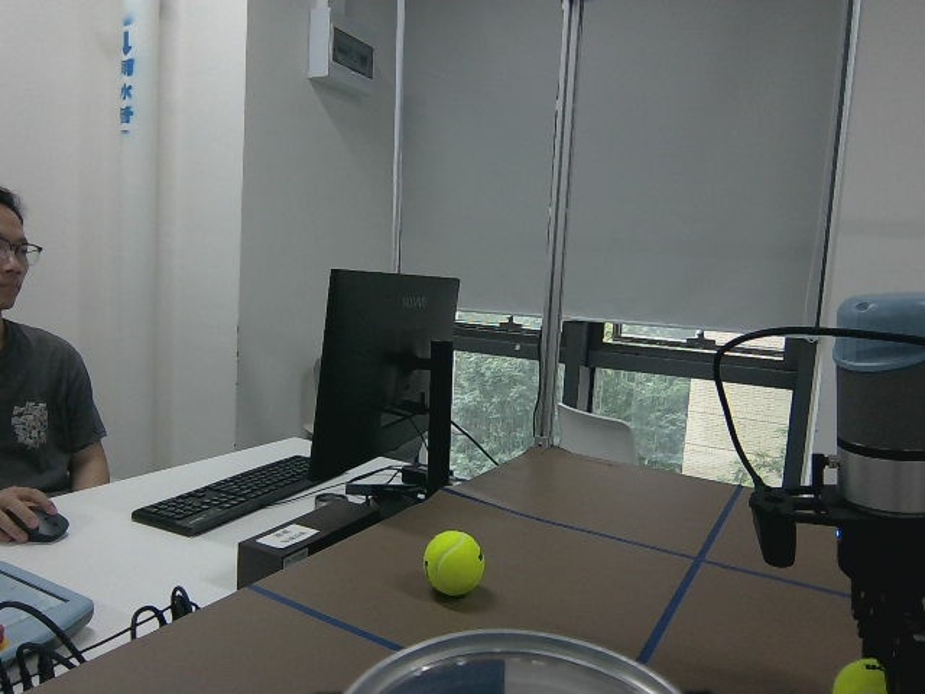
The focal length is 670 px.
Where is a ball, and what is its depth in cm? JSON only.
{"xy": [454, 560], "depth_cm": 71.6}
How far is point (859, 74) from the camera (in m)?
2.039
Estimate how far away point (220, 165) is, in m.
2.258
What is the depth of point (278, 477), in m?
1.360
